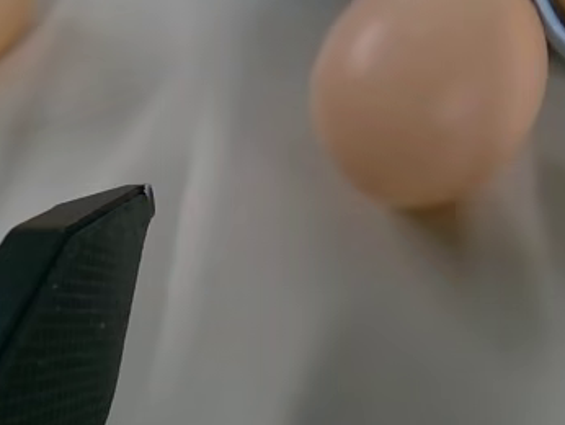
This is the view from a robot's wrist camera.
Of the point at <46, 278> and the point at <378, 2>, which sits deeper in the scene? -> The point at <378, 2>.
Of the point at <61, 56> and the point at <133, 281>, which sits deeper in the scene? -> The point at <61, 56>.
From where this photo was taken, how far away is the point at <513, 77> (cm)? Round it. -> 10 cm.
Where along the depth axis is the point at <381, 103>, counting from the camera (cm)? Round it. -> 10 cm.
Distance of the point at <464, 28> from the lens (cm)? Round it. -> 10 cm.
